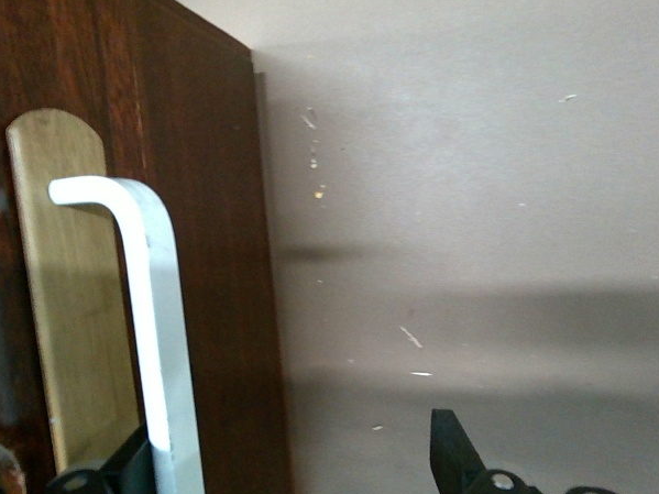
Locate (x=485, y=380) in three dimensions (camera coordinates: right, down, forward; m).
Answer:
(0.087, 0.074, 0.235)

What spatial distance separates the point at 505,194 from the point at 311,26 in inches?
5.78

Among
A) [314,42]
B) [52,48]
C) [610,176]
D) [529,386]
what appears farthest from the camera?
[314,42]

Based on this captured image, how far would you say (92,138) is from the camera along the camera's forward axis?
14.6 cm

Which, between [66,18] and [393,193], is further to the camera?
[393,193]

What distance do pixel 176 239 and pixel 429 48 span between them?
164mm

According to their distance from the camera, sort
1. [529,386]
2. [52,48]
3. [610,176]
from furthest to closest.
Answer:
[529,386] → [610,176] → [52,48]

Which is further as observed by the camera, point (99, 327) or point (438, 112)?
point (438, 112)

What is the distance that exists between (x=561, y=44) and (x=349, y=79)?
0.357 feet

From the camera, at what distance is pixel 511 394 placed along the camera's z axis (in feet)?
0.757

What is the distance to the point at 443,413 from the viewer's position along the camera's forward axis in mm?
139

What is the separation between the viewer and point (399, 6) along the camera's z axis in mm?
233

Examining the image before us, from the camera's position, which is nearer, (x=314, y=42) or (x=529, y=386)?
(x=529, y=386)

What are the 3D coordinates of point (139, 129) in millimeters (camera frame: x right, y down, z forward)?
(-75, -46, 169)

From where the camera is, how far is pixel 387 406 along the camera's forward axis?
0.257 meters

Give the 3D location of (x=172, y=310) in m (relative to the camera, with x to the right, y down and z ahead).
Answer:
(-0.047, 0.019, 0.127)

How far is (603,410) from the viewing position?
0.705ft

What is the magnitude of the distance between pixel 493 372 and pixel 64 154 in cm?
22.4

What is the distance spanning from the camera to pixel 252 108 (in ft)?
0.842

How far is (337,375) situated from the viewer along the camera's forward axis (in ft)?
0.878

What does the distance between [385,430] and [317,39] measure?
239 millimetres

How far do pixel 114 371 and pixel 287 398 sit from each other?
0.157 m

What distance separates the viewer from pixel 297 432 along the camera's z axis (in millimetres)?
282
